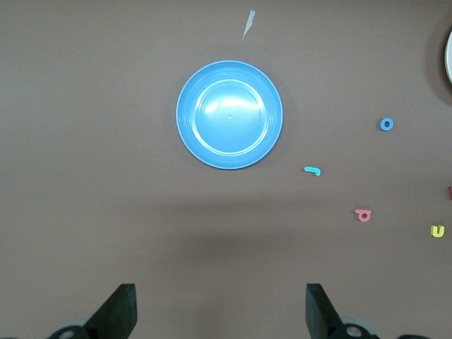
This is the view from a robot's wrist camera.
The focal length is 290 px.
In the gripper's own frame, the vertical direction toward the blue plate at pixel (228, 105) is up.
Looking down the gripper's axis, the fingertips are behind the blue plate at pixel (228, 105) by 0.40 m.
